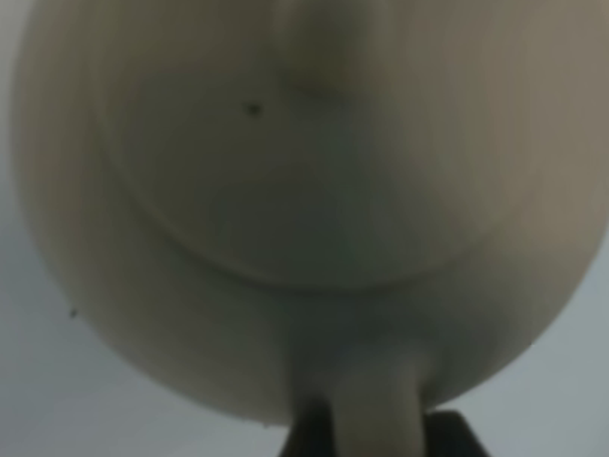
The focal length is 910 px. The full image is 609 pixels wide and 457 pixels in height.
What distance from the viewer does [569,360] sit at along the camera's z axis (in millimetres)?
393

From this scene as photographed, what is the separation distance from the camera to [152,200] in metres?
0.20

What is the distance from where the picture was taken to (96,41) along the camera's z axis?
0.650 feet

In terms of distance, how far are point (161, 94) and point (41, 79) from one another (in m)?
0.03

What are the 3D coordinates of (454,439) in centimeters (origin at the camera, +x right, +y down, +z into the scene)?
(1.7, 2.4, 10.5)

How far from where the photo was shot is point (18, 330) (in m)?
0.23

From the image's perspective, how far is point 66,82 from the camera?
0.20 metres

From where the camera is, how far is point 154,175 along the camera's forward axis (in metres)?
0.20

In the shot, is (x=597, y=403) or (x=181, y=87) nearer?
(x=181, y=87)

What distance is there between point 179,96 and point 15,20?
1.46 inches

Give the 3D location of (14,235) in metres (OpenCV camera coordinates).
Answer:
(-0.069, 0.002, 0.221)

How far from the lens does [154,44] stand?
7.81 inches

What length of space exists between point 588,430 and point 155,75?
33.0 centimetres

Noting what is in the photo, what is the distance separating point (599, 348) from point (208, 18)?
0.897 ft

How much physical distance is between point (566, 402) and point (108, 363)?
240 mm

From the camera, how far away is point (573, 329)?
381mm

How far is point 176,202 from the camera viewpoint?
202 millimetres

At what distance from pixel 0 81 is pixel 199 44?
0.143 ft

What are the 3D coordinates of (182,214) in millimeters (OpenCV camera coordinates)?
(-27, -3, 203)
